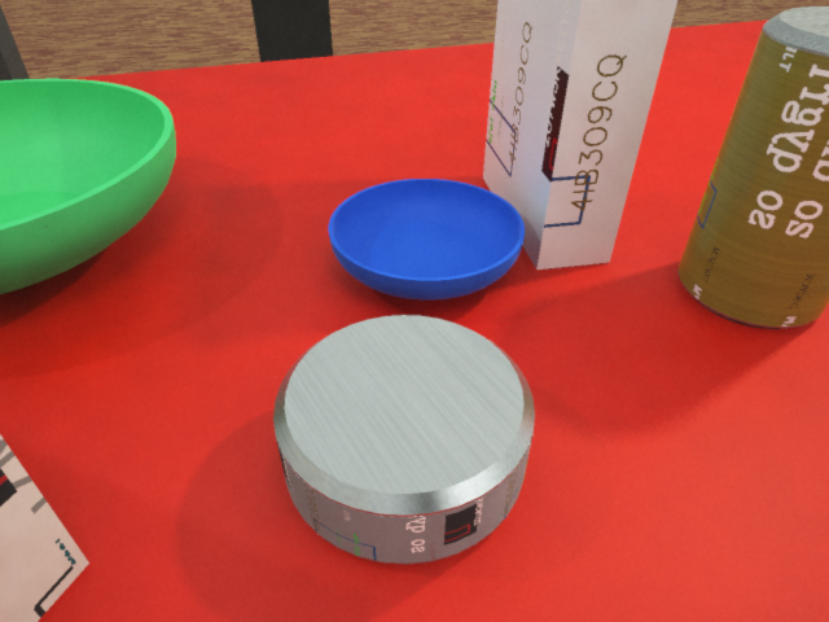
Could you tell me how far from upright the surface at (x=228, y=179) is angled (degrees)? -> 90 deg
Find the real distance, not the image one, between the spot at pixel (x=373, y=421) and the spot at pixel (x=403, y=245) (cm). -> 15cm
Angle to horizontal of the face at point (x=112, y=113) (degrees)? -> 69 deg
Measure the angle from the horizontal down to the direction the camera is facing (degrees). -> 39 deg
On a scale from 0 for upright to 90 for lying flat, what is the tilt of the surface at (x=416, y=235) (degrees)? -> 90 deg
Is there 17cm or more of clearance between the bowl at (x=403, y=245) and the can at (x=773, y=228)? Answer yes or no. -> no
